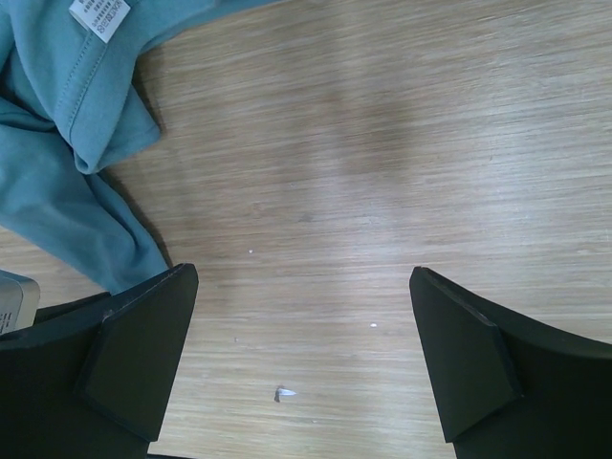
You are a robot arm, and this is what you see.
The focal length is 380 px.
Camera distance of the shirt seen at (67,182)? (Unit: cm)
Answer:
23.7
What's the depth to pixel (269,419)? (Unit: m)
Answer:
0.326
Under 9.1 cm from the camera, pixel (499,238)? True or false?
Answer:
false
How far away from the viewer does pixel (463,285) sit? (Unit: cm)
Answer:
24.0
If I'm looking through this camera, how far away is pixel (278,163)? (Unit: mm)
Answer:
239
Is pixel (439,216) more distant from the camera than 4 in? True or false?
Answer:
true
